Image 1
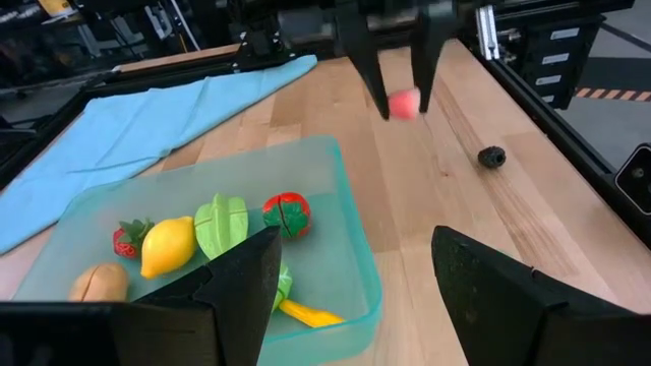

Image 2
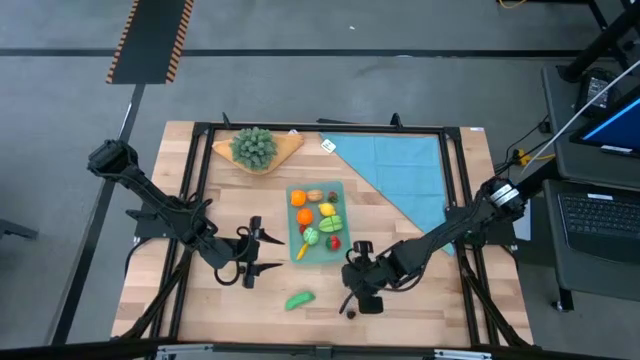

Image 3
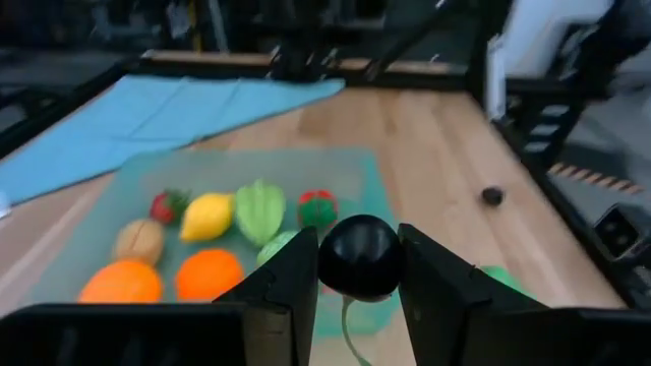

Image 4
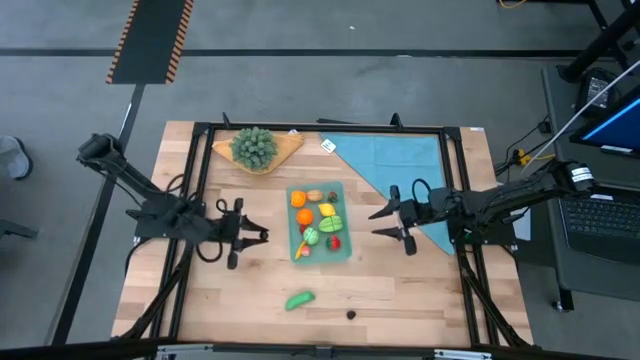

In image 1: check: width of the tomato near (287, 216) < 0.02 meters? nope
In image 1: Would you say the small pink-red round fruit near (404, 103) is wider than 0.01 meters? yep
